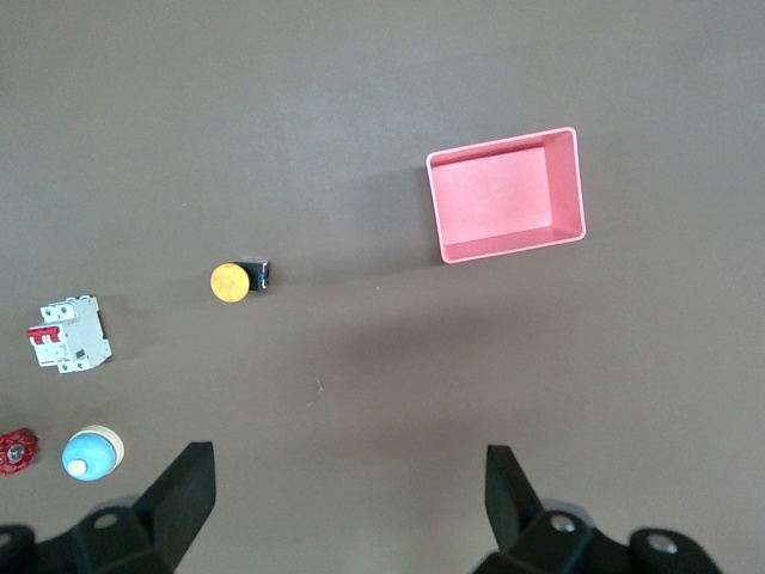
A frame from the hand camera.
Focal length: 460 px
If the robot grabbed at the view's centre and missed the pink box located at <506, 194>, on which side of the pink box located at <506, 194> did that attempt land, right or left? left
In photo terms, if a rope tied to the yellow button located at <230, 281> is pulled leftwards, does the yellow button located at <230, 281> move away from the centre or toward the centre? away from the centre
